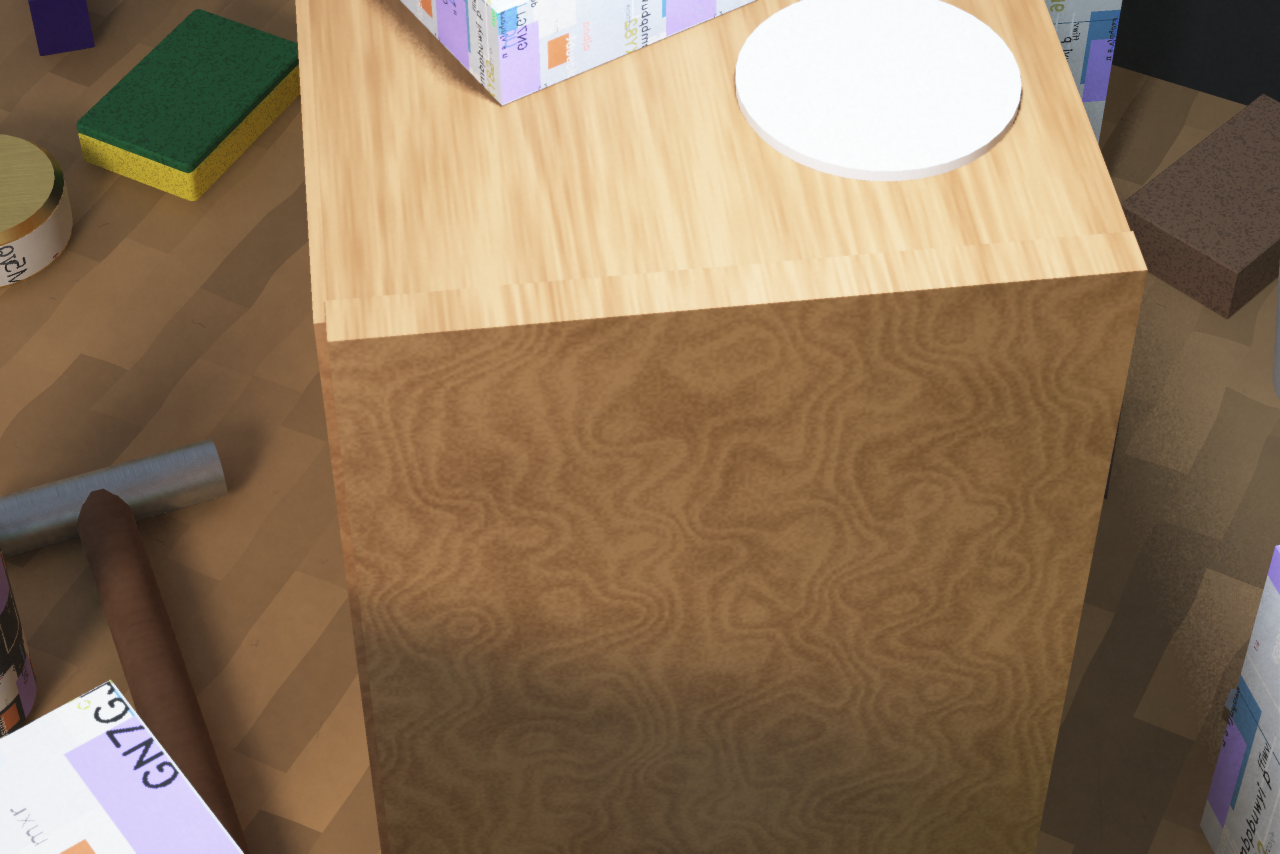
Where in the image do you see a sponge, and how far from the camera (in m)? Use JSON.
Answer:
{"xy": [192, 105], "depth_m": 1.328}

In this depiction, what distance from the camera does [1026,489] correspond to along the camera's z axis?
79.4 cm

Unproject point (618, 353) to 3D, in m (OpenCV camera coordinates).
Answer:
(-0.006, -0.020, 0.729)

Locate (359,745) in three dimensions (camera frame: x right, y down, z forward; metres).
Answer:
(-0.116, 0.132, 1.085)

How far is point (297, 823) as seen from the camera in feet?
3.473

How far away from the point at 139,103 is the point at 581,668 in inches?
23.70

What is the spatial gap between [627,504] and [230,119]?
1.994 feet

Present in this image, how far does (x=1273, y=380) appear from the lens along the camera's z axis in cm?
122.5

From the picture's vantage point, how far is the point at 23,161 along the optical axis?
4.213ft

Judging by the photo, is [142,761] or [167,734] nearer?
[142,761]

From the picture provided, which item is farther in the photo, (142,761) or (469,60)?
(469,60)

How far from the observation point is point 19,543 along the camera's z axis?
1142mm

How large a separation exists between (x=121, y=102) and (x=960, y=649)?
65.1 cm

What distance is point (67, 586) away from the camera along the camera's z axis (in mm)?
1144

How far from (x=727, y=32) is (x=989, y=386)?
141mm

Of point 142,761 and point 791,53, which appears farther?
point 791,53

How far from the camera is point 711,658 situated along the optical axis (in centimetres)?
83.5

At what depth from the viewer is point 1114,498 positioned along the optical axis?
117.9 cm
